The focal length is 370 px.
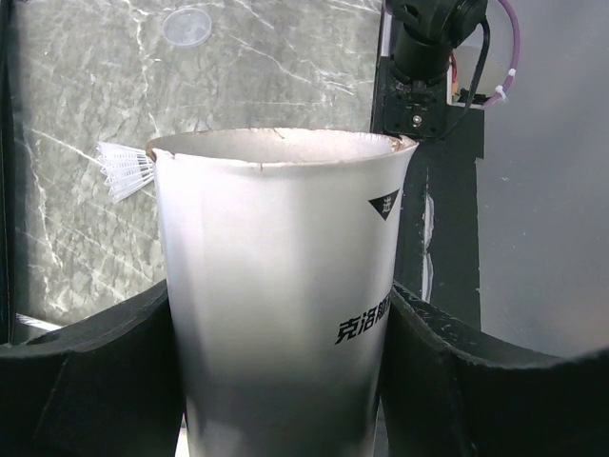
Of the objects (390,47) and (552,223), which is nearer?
(552,223)

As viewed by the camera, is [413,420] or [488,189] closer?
[413,420]

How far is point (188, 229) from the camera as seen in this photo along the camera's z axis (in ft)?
0.25

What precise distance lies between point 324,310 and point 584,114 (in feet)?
1.60

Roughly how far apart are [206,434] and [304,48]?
0.48 meters

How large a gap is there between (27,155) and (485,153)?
0.52m

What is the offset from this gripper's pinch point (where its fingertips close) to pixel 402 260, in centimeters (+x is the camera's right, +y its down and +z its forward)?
(10.5, 1.1, 21.9)

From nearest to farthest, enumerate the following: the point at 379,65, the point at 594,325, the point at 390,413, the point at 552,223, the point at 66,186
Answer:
the point at 390,413 < the point at 594,325 < the point at 552,223 < the point at 66,186 < the point at 379,65

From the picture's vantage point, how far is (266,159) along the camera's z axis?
123 mm

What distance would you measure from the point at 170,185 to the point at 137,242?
34.3cm

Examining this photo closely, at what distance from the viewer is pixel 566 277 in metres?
0.36

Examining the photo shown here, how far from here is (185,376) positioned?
0.325 ft

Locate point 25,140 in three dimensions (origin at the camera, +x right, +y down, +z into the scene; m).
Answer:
(-0.331, -0.108, 0.438)

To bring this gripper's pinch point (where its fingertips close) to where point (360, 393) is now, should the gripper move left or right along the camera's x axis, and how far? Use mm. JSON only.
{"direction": "right", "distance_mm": 21}

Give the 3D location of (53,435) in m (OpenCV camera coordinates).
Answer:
(-0.042, 0.034, 0.062)

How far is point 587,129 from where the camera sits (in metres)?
0.41

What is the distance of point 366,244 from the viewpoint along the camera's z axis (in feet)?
0.26

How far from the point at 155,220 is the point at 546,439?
40.0 centimetres

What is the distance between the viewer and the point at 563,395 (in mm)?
43

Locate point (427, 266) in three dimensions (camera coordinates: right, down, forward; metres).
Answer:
(0.122, 0.035, 0.366)

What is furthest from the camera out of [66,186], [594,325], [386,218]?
[66,186]

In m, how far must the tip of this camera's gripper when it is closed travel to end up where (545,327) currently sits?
0.31

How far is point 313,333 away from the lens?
0.08 m

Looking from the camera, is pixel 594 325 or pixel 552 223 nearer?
pixel 594 325

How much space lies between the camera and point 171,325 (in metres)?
0.10

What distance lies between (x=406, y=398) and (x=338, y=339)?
2.7cm

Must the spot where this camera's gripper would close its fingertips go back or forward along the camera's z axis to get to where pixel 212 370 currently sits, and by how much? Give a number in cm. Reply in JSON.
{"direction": "back", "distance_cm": 6.2}
